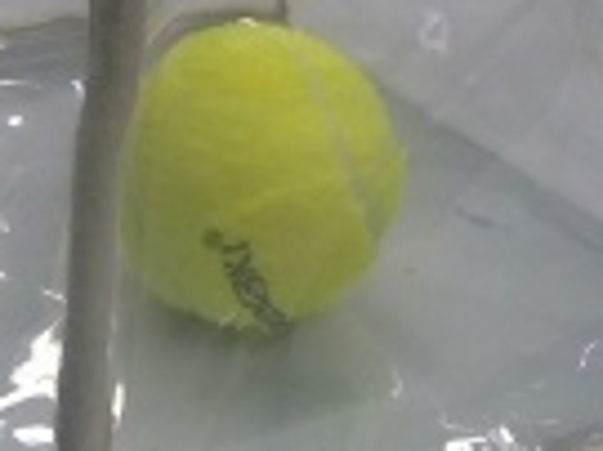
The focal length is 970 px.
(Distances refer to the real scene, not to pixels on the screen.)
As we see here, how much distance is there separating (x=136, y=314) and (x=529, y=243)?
0.382ft

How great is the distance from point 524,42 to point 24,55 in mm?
214

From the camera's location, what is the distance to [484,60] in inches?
15.74

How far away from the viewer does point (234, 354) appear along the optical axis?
0.23 metres

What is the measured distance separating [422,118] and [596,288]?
98 millimetres

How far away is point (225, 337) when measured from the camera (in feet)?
0.76

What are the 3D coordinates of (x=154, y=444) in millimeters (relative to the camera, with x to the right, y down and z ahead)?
(-31, 45, 202)

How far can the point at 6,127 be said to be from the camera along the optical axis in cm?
30.0

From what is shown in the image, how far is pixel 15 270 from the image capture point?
0.803ft

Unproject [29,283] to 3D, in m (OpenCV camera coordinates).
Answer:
(-0.070, 0.015, 0.242)

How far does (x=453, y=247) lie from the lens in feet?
0.91

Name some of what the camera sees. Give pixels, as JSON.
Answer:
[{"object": "ball", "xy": [261, 171]}]

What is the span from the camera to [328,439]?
8.33 inches

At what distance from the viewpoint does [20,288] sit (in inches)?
9.40
